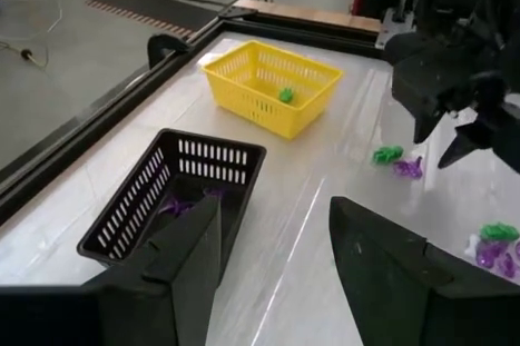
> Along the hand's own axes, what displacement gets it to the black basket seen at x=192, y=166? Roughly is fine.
66 mm left, 93 mm down, 258 mm forward
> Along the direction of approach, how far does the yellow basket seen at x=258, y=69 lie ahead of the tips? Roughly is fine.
448 mm
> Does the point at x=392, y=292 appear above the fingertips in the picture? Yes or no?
no
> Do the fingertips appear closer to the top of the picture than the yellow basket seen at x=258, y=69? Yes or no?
no
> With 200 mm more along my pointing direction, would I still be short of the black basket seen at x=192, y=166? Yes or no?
yes
